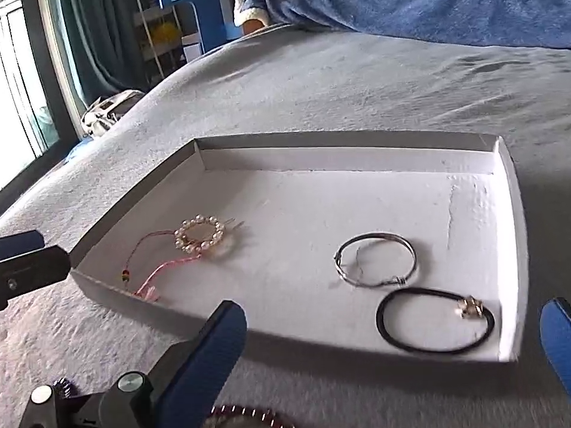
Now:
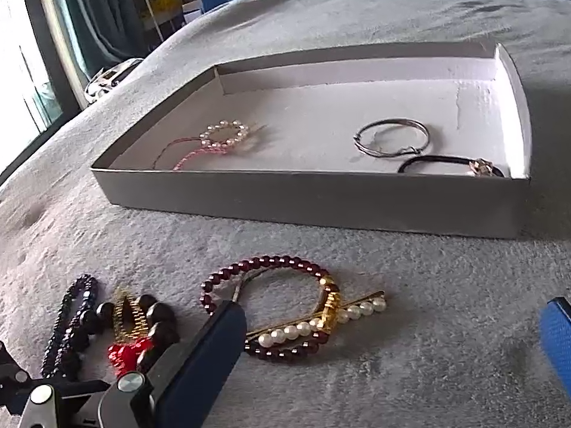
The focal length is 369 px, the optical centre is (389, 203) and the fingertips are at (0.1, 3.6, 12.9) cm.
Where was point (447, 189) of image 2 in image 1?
[427, 368]
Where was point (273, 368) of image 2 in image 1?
out of view
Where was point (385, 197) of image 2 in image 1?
[361, 366]
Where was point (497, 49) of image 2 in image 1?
[496, 143]
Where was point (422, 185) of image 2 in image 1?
[401, 362]
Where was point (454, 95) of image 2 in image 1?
[447, 198]
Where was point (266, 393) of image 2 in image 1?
out of view
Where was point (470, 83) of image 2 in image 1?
[465, 180]
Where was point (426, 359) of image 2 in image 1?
out of view
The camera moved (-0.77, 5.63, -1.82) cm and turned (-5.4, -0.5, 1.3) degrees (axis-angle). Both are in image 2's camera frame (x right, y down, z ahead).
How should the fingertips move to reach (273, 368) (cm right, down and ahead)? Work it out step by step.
Same point in image 1: out of view, so can't triangulate
Depth ≈ 13.1 cm
Right of the camera ≈ -4.6 cm
Down from the camera ≈ 6.6 cm
From the fingertips = (right, down, depth) - fingertips = (-4.6, 6.6, 13.1) - (0.1, 3.6, 12.9) = (-4.7, 3.0, 0.2) cm
Is that point where the fingertips would close? no
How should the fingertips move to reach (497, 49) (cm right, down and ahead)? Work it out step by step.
Same point in image 1: (496, 143)
Lens distortion: too large to triangulate
Depth ≈ 28.3 cm
Right of the camera ≈ 9.1 cm
Down from the camera ≈ -13.1 cm
From the fingertips = (right, down, depth) - fingertips = (9.1, -13.1, 28.3) - (0.1, 3.6, 12.9) = (9.0, -16.7, 15.4) cm
Is that point where the fingertips would close? no
